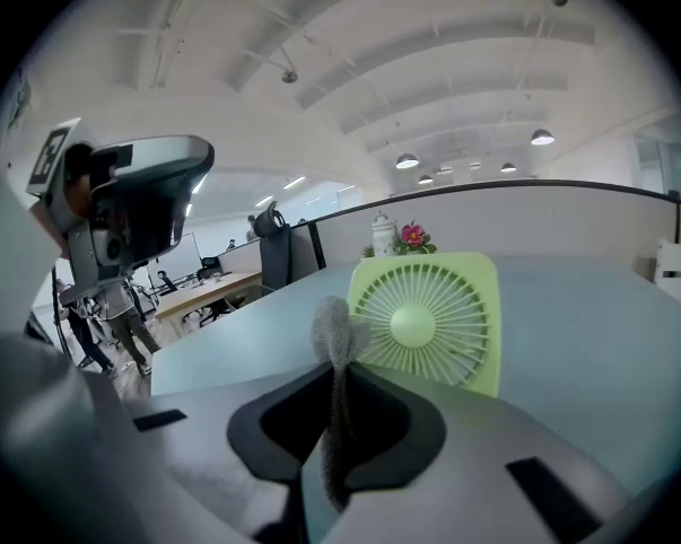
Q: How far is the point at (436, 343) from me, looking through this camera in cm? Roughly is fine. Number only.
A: 11
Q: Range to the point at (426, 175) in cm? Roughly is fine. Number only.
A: 486
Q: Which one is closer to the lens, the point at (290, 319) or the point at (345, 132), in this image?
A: point at (290, 319)
